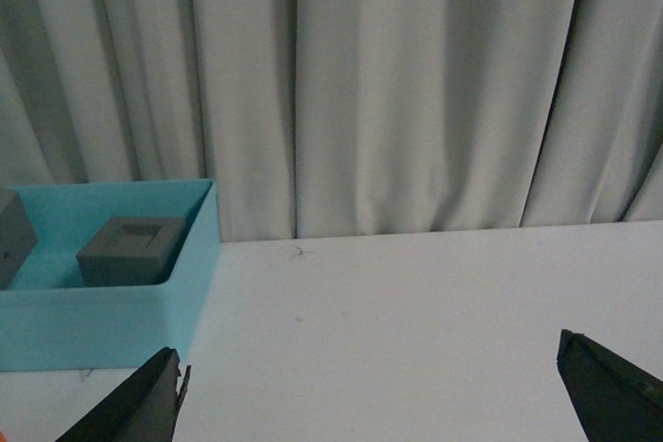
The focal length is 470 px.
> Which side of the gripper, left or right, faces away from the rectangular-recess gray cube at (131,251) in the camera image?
right
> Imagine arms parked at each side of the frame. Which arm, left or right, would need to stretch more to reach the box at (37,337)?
right
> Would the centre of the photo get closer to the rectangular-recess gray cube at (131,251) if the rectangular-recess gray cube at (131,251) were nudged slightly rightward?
yes
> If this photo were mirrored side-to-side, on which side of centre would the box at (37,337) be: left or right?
right
